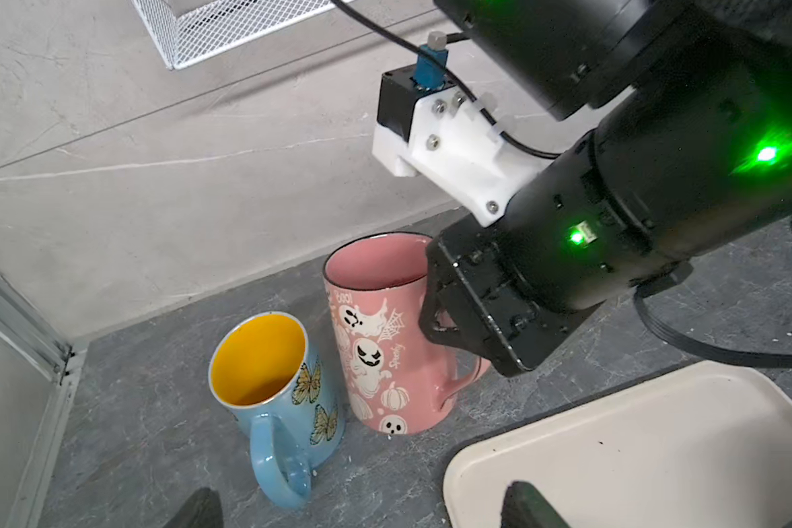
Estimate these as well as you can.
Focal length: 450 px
Would choosing the glossy pink ceramic mug be an error if the request was for whichever of the glossy pink ceramic mug and the handle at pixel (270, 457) is further right in the image?
No.
If the glossy pink ceramic mug were nudged slightly to the right from the camera's view, would the glossy pink ceramic mug and the handle end up closer together or further apart?
Further apart.
